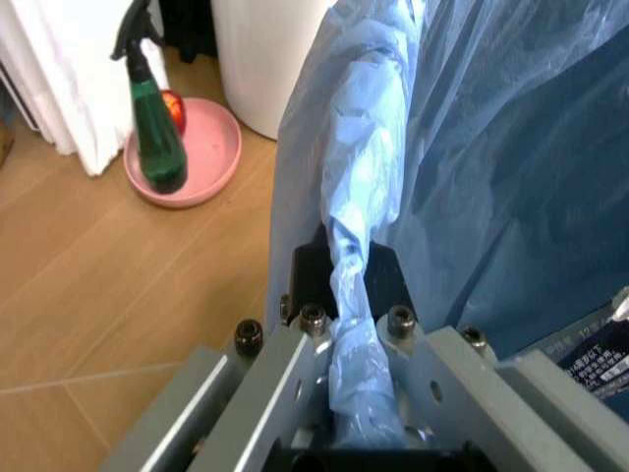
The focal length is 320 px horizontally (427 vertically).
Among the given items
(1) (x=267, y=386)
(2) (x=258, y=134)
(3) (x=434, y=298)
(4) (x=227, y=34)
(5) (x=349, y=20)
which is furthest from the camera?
(2) (x=258, y=134)

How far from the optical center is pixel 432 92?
18.4cm

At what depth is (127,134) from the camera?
58.6 cm

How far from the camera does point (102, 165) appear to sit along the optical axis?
22.25 inches

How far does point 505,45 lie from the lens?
169mm

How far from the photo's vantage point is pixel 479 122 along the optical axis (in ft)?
0.624

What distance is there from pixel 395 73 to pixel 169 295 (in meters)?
0.474

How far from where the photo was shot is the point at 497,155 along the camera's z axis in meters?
0.201

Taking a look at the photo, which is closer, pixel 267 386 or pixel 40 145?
pixel 267 386

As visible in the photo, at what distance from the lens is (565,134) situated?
0.596 feet

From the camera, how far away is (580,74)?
0.169 metres

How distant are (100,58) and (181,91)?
20.9 centimetres

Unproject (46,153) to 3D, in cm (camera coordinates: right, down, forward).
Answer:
(-49.3, -11.7, 58.7)

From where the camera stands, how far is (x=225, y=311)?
0.491m

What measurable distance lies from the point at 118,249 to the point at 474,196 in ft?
1.725

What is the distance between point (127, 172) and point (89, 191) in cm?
8.1

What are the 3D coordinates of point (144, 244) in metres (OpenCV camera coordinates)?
(-0.277, 0.009, 0.528)

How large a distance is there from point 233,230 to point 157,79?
271 mm

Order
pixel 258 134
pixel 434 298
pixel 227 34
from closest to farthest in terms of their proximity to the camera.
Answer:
pixel 434 298, pixel 227 34, pixel 258 134

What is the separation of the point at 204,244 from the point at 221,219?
0.047 m

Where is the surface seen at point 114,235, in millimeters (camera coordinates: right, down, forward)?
(-329, -2, 529)

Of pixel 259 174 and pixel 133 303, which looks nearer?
pixel 133 303

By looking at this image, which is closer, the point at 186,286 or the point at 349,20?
the point at 349,20
